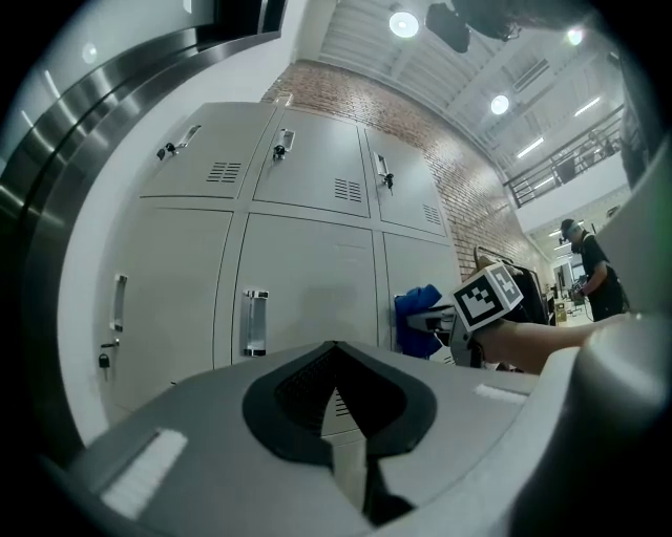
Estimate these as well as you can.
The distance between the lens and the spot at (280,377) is 6 cm.
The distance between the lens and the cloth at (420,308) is 28 cm.
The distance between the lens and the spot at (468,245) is 134 cm.
